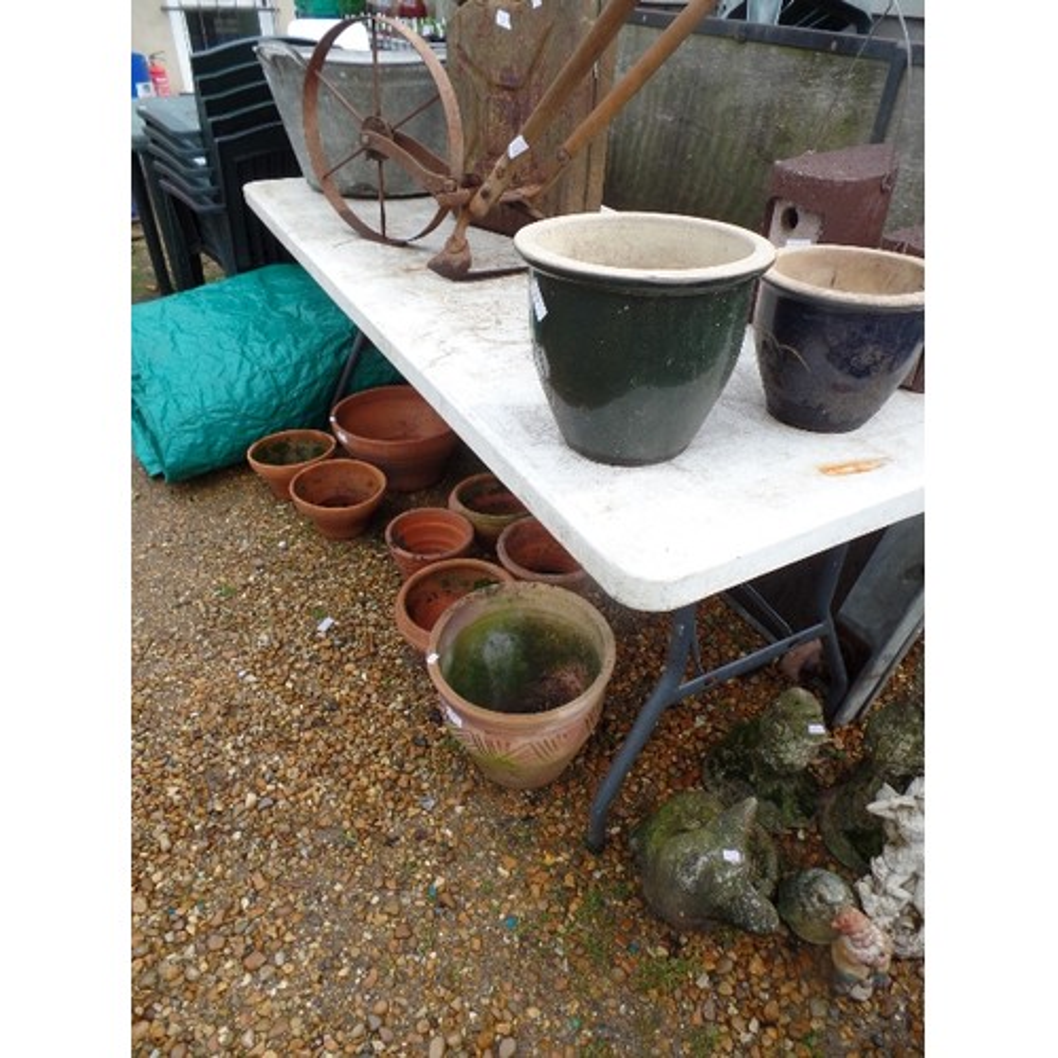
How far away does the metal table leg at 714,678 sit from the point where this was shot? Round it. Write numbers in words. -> five feet
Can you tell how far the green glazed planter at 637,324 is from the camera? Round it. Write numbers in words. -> four feet
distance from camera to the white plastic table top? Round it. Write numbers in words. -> four feet
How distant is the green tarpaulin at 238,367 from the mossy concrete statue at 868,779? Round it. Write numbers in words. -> six feet
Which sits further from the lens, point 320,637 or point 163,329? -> point 163,329
